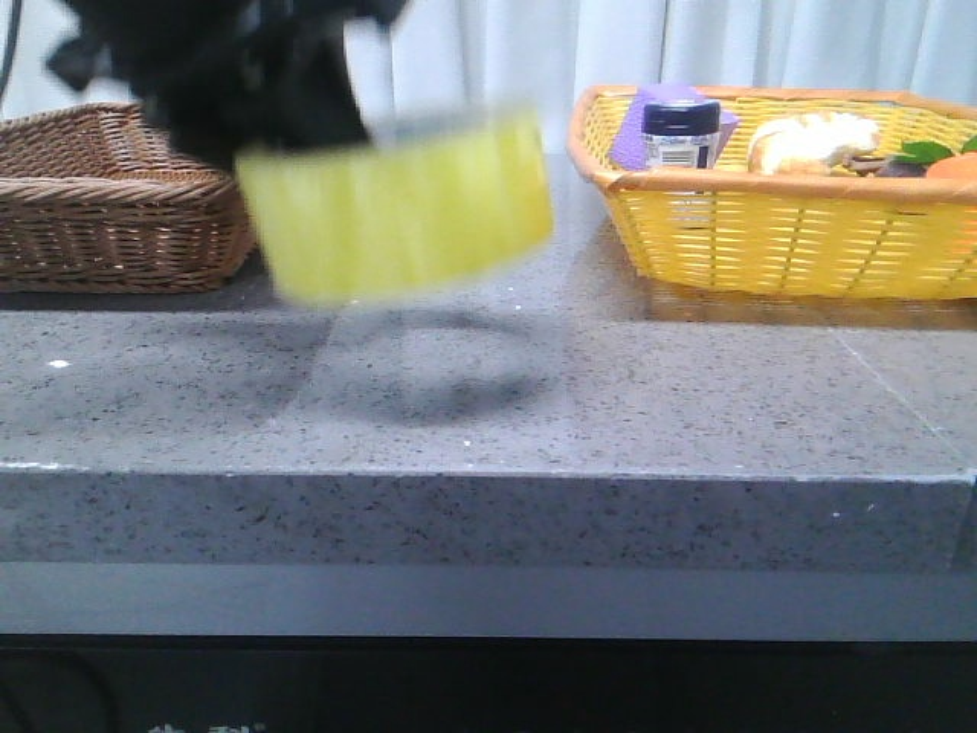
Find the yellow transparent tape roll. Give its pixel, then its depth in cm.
(368, 222), 23.2 cm
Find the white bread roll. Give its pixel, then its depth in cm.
(803, 144), 58.1 cm
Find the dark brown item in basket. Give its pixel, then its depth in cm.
(890, 168), 53.1 cm
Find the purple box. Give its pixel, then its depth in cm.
(628, 153), 58.0 cm
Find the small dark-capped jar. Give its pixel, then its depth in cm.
(683, 135), 47.0 cm
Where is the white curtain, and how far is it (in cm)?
(423, 58), 79.4 cm
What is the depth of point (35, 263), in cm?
38.9
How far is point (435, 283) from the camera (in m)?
0.24
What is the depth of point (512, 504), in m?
0.26
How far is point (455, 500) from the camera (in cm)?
25.5
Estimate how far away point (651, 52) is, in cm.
78.6
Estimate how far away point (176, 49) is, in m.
0.23
